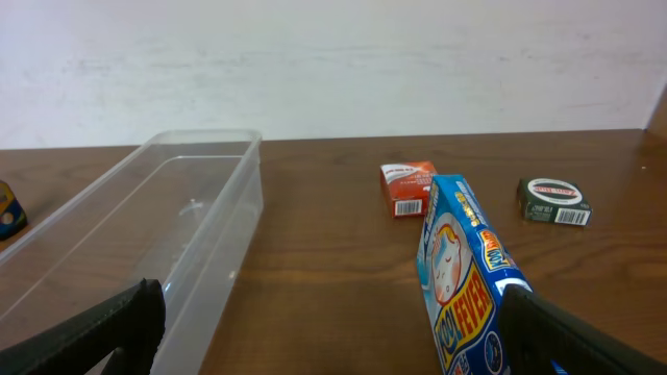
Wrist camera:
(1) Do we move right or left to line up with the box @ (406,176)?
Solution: Right.
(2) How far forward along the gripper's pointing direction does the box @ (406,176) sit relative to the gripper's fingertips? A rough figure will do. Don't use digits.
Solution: Three hundred sixteen millimetres.
